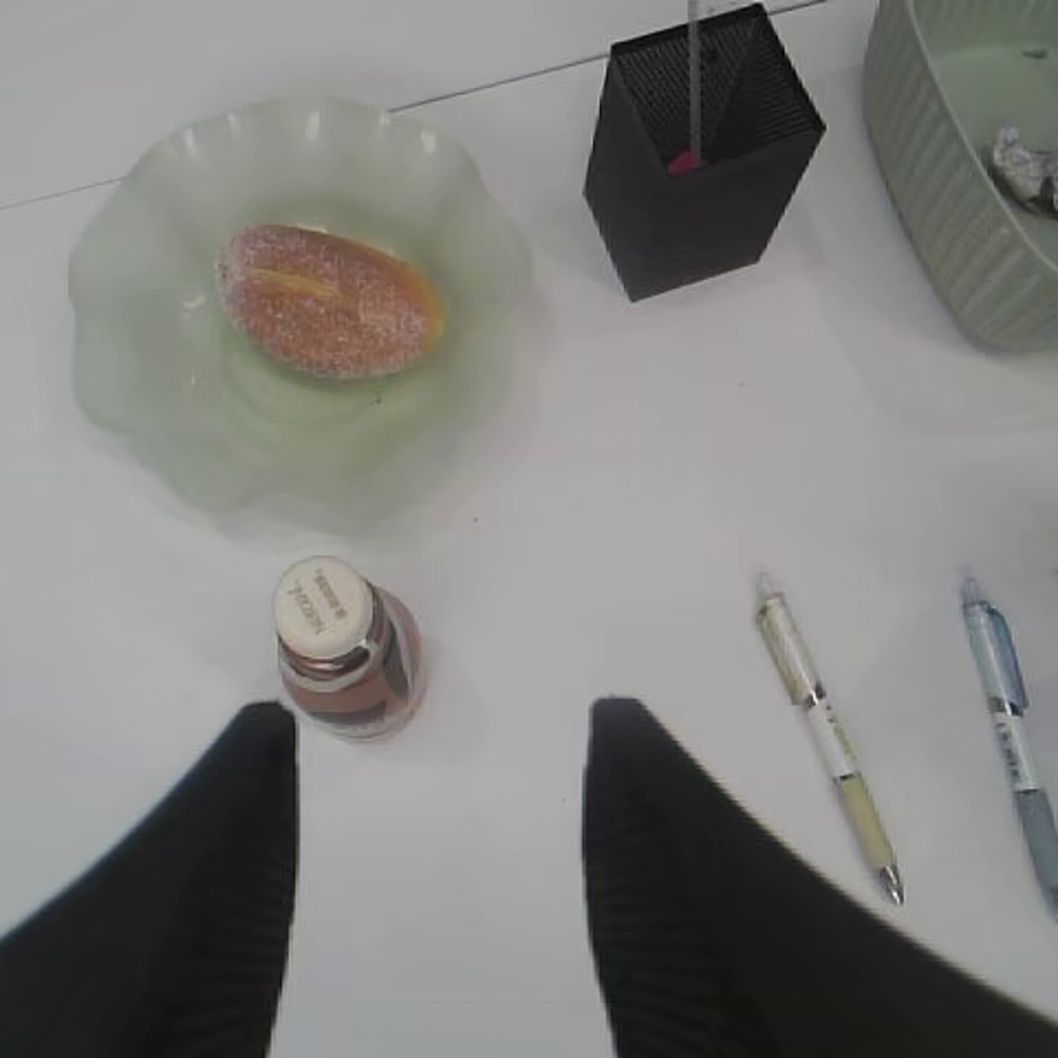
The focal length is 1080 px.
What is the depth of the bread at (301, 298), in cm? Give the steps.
Physical size ≈ 10.8 cm
Opposite edges: (222, 277), (438, 336)
Apparent size = √((438 − 222)² + (336 − 277)²) = 224 px
Distance = focal length × physical size ÷ apparent size = 1080 × 10.8 ÷ 224 = 52.1 cm
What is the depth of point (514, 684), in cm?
49.9
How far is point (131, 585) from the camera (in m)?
0.52
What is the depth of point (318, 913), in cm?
47.2
